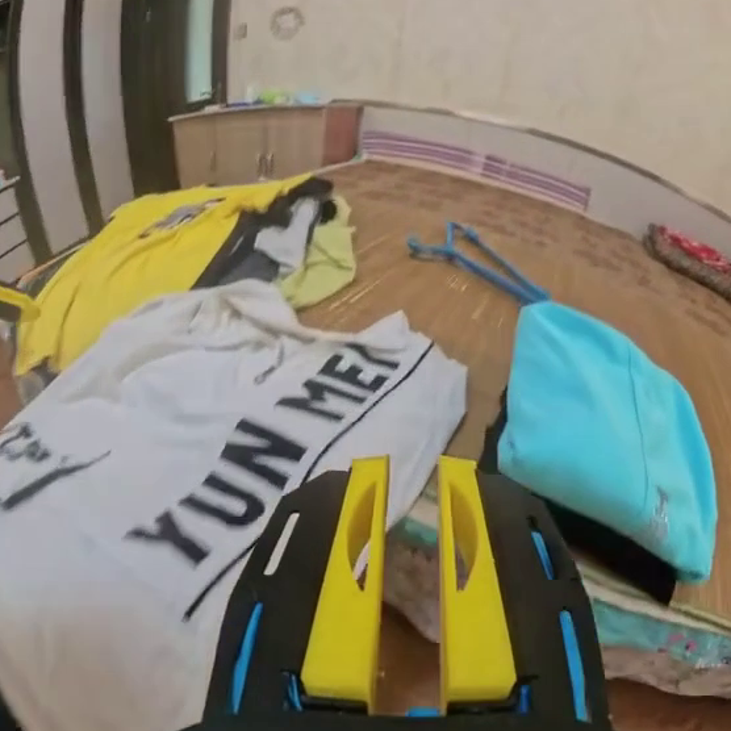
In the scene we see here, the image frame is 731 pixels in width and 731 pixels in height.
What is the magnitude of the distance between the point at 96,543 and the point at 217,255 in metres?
0.576

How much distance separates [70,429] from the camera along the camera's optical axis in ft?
1.278

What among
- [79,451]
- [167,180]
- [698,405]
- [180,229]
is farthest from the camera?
[167,180]

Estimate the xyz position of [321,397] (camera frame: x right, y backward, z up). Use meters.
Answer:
(-0.053, -0.443, -0.037)

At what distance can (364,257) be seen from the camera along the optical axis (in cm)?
88.7

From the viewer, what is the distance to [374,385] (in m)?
0.472

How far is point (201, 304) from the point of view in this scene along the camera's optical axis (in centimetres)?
57.8

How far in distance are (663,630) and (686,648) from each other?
6.3cm

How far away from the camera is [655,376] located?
1.298 ft

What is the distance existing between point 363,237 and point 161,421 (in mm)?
754

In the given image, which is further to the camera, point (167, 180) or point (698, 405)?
point (167, 180)

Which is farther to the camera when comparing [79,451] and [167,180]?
[167,180]

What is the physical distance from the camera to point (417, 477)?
0.381 m

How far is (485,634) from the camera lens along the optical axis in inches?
2.12

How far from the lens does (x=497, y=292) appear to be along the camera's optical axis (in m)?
0.814

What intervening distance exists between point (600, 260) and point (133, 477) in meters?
1.498

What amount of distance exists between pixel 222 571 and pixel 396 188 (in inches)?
65.23

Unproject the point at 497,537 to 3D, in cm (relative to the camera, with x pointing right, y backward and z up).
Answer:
(3.1, -7.7, -3.9)

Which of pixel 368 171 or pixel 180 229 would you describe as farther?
pixel 368 171

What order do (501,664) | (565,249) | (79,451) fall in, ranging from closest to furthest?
(501,664)
(79,451)
(565,249)

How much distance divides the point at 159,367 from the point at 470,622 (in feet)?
1.731

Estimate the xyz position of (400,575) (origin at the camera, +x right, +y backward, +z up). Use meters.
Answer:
(0.046, -0.451, -0.287)

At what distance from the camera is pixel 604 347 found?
0.404 metres
